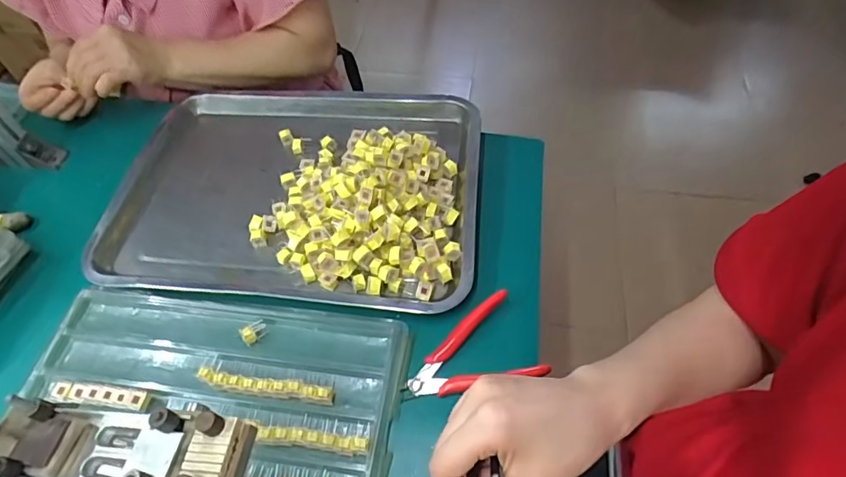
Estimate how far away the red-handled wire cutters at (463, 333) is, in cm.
42.5
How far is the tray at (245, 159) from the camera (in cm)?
53.4
